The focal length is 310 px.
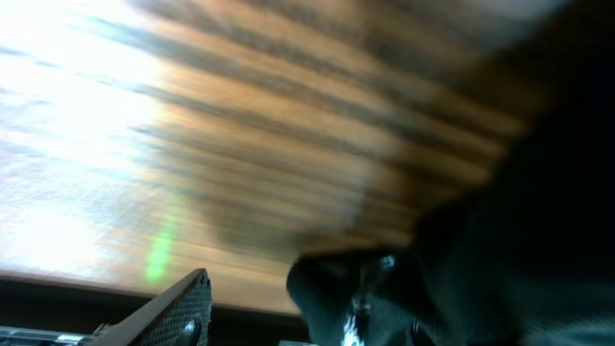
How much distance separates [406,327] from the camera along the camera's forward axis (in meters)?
0.084

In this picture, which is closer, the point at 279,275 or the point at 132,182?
the point at 132,182

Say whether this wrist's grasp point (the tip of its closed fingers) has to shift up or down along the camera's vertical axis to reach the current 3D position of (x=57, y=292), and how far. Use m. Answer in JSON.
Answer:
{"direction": "down", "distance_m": 0.036}

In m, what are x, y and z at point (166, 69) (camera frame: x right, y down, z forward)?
(-0.018, -0.013, 0.039)

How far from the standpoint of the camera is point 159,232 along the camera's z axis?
9.2 cm

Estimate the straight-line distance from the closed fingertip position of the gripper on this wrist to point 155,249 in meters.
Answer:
0.055

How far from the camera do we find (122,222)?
88 mm

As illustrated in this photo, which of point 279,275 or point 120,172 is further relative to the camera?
point 279,275

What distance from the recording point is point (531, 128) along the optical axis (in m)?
0.042

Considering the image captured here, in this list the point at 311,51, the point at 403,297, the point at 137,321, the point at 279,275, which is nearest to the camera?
the point at 311,51

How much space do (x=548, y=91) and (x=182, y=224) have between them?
0.083 m

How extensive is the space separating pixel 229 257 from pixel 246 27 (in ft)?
0.296

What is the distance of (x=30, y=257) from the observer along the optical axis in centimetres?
13.6

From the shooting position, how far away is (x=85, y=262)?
0.447ft

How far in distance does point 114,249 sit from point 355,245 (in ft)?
0.290

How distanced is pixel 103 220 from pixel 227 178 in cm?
5.2

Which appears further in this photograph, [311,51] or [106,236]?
[106,236]

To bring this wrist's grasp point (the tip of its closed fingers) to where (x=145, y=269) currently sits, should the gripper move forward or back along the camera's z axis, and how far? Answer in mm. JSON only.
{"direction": "forward", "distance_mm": 42}

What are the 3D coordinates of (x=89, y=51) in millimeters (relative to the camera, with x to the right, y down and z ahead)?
(-26, -15, 37)

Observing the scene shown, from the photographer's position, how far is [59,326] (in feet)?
0.609

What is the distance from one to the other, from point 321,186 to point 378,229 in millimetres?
24

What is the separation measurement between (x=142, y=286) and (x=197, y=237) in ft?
0.370

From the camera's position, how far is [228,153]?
0.053m

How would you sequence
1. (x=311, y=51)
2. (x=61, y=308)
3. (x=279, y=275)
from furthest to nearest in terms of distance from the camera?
(x=61, y=308), (x=279, y=275), (x=311, y=51)

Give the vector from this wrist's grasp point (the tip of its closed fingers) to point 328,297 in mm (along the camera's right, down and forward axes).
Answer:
(7, 6, 4)

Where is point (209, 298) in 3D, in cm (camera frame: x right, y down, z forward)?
(-3.1, 3.9, 9.8)

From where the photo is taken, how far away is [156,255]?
115 millimetres
